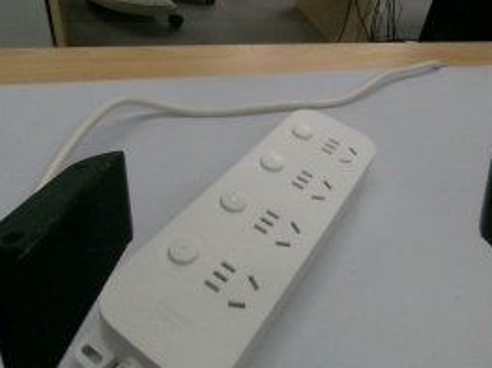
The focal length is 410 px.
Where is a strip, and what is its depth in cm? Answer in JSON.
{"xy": [242, 232], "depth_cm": 21.2}
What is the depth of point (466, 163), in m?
0.346
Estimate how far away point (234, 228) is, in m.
0.213
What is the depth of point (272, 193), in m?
0.238
